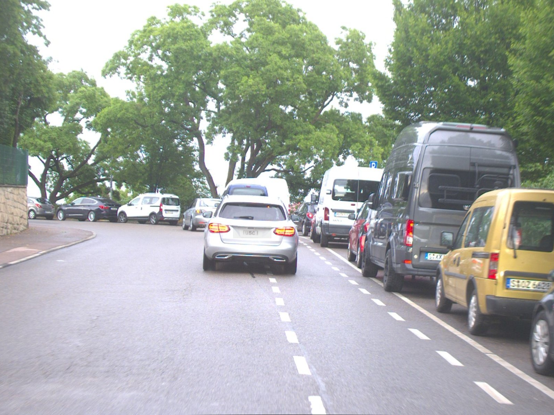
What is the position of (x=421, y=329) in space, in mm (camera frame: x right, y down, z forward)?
(1783, 1486, 14592)

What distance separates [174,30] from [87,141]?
13.7m

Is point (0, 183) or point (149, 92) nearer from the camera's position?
point (0, 183)

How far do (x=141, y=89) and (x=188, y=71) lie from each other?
37.9 feet

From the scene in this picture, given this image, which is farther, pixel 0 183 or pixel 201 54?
pixel 201 54

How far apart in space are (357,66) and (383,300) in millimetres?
50591

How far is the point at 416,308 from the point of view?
56.9 feet

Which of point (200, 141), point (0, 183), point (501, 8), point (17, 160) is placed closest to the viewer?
point (501, 8)

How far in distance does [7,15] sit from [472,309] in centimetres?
2320

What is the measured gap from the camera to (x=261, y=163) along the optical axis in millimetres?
70205

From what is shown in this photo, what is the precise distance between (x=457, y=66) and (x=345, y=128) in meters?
39.1

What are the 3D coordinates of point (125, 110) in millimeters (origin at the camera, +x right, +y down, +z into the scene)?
(-8820, -5604, 69276)

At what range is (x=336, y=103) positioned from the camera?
2706 inches

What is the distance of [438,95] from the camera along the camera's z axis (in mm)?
25512

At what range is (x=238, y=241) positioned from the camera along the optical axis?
69.6 feet

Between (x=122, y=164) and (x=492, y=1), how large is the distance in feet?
171

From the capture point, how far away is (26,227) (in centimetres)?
3939

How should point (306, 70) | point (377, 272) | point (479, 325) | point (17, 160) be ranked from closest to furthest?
point (479, 325) → point (377, 272) → point (17, 160) → point (306, 70)

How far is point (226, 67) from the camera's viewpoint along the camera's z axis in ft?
213

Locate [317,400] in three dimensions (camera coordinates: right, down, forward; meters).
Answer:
(0.30, 1.44, 8.88)

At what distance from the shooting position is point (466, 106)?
26004 millimetres

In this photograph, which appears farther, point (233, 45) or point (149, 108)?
point (149, 108)

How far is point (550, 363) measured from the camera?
10.9 meters
